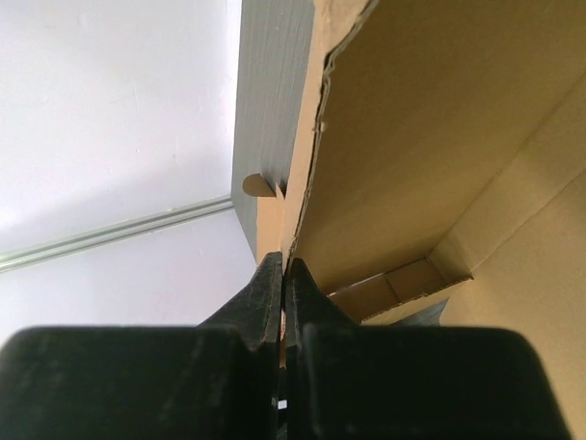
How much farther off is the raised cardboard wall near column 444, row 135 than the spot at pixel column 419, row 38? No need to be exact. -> The raised cardboard wall near column 444, row 135 sits 2 inches further back.
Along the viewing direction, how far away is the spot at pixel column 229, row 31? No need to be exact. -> 21 inches.
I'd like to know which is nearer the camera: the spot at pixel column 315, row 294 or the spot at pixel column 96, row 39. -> The spot at pixel column 315, row 294 is closer to the camera.
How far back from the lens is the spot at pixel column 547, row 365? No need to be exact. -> It's 8 inches away.
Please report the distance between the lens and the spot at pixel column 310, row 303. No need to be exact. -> 4 inches.
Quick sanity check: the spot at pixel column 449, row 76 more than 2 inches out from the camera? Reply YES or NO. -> YES
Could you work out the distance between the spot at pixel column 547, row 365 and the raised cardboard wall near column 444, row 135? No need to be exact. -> approx 6 inches
